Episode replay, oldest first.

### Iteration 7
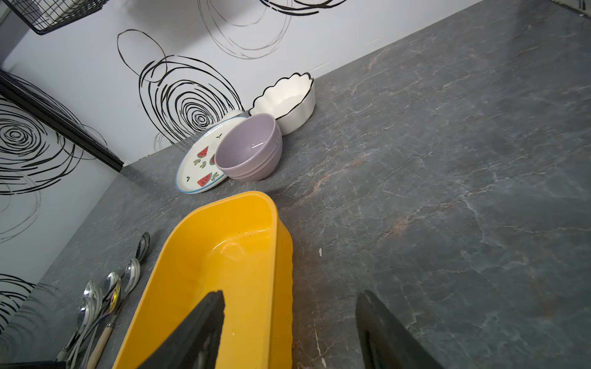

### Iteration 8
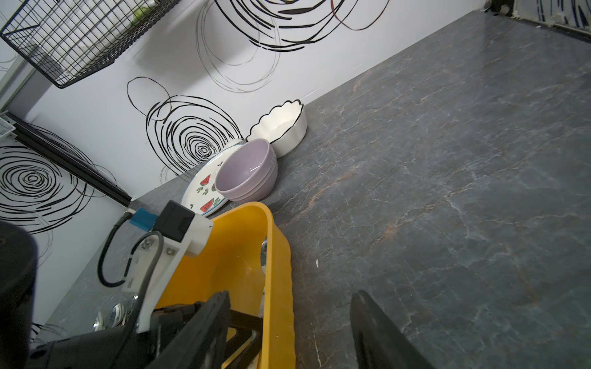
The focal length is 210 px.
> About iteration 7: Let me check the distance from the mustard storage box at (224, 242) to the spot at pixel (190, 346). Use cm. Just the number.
24
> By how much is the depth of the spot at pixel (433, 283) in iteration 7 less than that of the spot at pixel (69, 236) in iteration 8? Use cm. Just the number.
50
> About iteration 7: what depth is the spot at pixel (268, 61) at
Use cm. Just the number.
50
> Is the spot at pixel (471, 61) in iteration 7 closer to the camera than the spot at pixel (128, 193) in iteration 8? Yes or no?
yes
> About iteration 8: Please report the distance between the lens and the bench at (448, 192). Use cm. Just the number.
21
